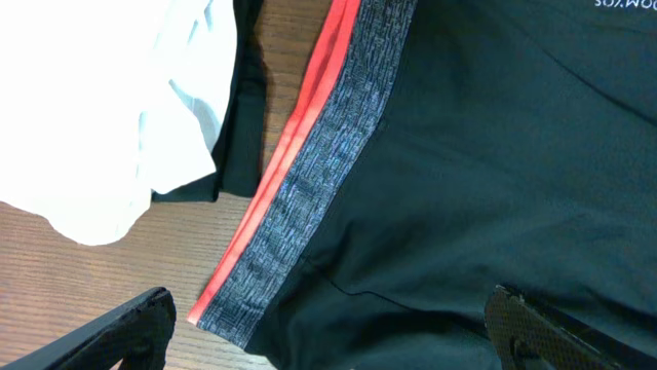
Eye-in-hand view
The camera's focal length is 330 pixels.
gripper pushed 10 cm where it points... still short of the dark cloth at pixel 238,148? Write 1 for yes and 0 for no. 1
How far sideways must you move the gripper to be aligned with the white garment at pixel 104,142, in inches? 4.5 in left
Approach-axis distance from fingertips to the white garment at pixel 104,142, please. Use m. approximately 0.089 m
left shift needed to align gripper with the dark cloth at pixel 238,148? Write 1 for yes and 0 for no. 1
